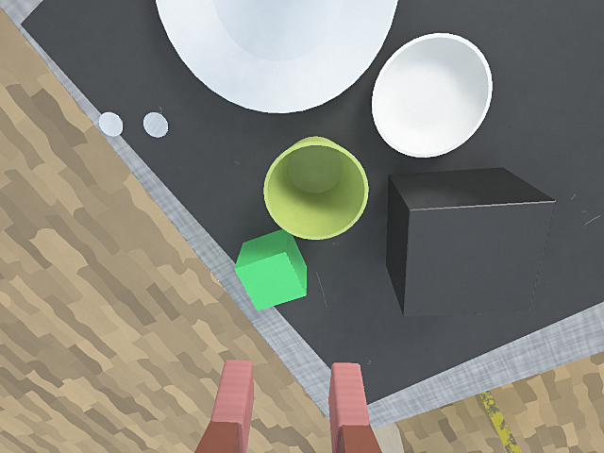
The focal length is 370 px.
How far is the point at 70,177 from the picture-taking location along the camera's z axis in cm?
134.2

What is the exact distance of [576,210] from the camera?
15.15 inches

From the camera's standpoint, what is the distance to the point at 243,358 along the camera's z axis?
1710 mm

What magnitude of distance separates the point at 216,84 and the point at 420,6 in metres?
0.183

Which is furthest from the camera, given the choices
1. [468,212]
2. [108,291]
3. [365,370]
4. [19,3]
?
[108,291]

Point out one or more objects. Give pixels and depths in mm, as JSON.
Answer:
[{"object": "cup", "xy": [315, 189], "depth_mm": 376}, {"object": "cube", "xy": [272, 269], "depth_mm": 360}, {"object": "bowl", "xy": [431, 94], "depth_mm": 334}, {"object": "coin", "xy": [156, 125], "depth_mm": 353}]

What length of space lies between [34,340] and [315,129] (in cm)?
191.7

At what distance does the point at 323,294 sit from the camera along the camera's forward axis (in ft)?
1.438

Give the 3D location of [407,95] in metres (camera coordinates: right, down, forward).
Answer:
(0.095, -0.118, 0.335)

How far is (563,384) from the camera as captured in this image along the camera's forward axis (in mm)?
1739

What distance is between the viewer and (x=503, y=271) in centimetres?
31.4

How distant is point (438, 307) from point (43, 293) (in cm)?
174.9

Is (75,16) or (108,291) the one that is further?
(108,291)

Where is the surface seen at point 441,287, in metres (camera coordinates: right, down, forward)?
(0.121, 0.053, 0.323)

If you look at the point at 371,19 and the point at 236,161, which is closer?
the point at 371,19

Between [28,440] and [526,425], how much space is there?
103.02 inches

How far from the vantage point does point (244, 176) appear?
376mm

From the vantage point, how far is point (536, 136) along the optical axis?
352 millimetres
